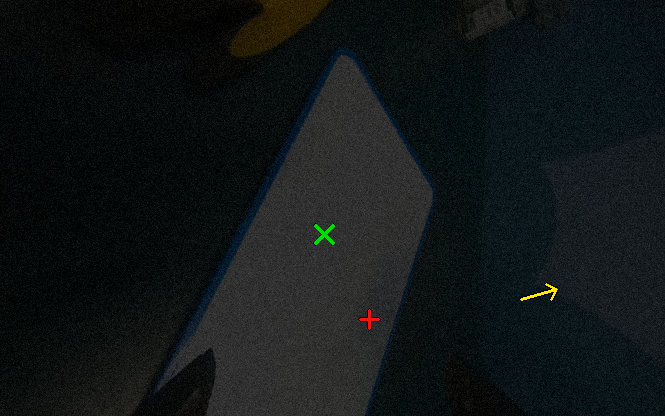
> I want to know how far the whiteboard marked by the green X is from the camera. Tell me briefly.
Depth: 192 millimeters.
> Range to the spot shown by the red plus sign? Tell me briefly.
Roughly 239 millimeters from the viewpoint.
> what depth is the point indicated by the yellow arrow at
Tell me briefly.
The camera is 402 millimeters from the point indicated by the yellow arrow.
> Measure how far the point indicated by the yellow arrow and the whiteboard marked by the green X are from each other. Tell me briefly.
461 millimeters or so.
